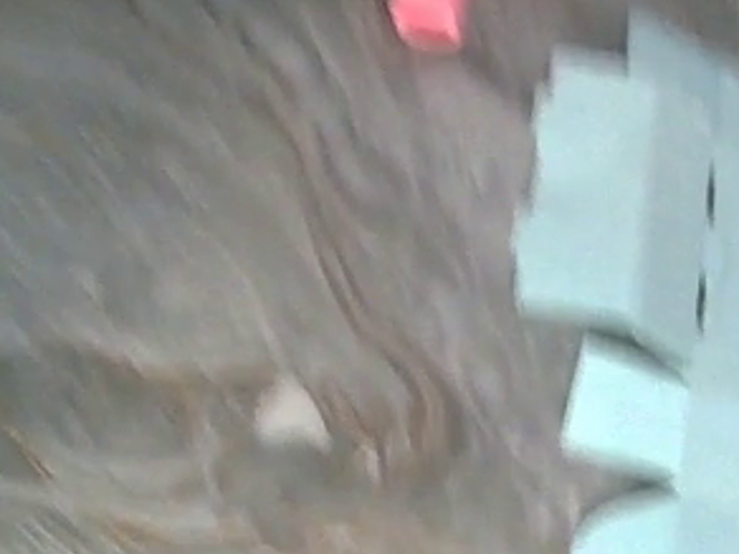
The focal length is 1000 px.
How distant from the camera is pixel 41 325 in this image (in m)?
0.256

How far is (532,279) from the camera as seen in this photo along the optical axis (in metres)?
0.333

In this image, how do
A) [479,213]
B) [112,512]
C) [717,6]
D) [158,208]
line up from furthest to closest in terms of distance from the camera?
[717,6] > [479,213] > [158,208] > [112,512]

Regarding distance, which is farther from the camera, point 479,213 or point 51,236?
point 479,213

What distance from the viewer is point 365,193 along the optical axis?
1.012 ft

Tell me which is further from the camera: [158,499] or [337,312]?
[337,312]

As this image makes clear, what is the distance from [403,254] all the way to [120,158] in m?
0.088

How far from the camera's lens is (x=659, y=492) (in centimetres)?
34.3

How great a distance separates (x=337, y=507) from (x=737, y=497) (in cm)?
16.7

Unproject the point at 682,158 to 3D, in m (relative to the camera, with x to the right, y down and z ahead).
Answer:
(0.116, -0.044, 0.359)

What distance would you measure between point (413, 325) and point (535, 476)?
65 millimetres

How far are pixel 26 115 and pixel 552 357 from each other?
0.578 feet

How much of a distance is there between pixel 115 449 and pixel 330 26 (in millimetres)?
143

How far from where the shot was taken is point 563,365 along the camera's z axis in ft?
1.094

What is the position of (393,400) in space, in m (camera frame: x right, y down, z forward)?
(0.008, 0.037, 0.299)

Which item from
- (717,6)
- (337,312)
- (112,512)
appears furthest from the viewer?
(717,6)

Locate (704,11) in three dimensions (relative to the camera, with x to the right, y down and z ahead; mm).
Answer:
(143, -113, 409)

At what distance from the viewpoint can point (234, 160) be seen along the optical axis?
0.290 meters

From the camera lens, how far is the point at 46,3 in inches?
10.73

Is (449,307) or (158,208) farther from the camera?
(449,307)

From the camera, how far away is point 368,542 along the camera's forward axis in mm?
286

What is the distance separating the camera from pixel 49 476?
9.85 inches

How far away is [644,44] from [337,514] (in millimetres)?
222
